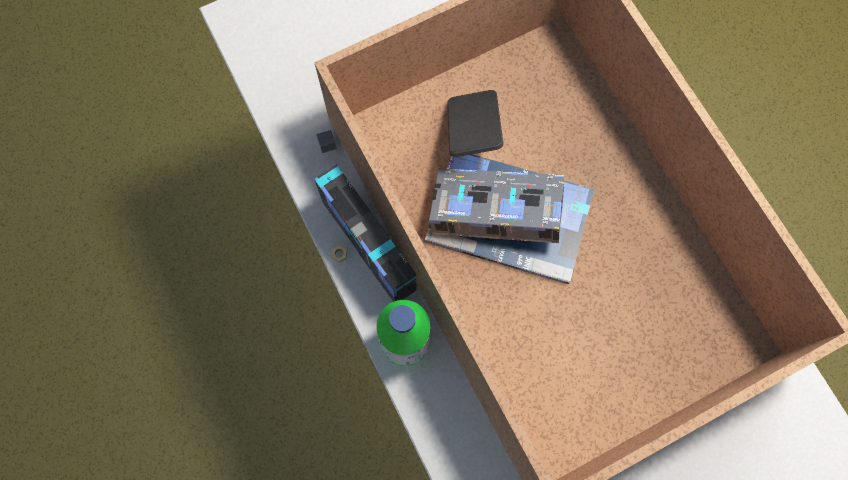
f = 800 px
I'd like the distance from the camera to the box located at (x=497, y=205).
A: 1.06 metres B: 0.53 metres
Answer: A
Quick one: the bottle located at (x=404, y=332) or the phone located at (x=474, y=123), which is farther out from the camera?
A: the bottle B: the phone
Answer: B
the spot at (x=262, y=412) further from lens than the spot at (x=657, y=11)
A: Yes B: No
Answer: B
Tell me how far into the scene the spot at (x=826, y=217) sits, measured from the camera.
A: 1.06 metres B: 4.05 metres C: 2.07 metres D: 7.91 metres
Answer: C
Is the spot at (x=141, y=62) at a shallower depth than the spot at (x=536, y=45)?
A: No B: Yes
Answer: A
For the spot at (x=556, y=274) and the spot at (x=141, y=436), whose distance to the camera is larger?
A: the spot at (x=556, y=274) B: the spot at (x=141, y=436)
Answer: B
